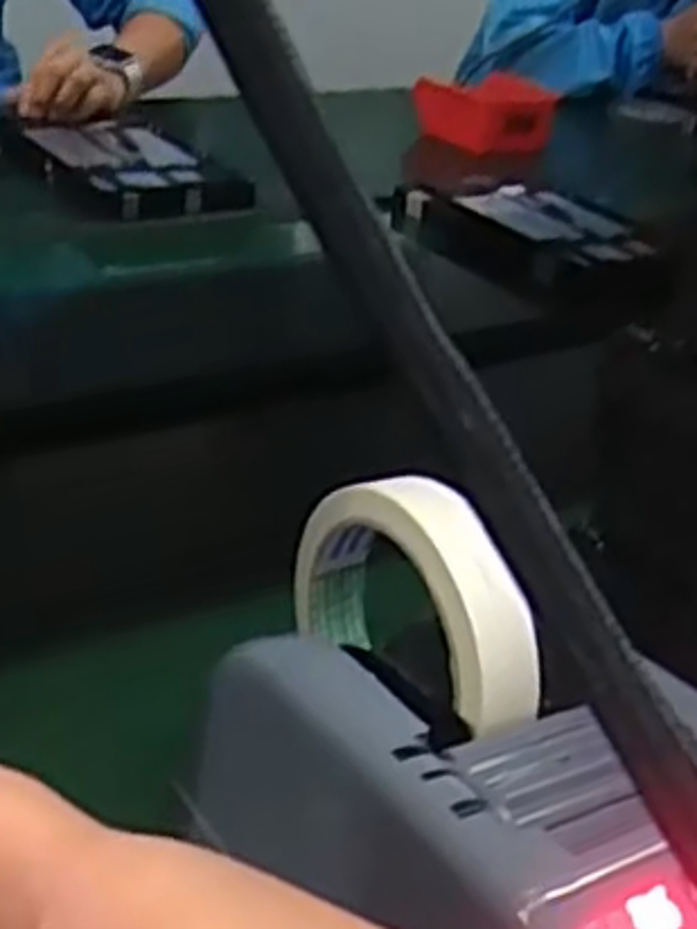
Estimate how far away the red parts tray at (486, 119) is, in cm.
145.2
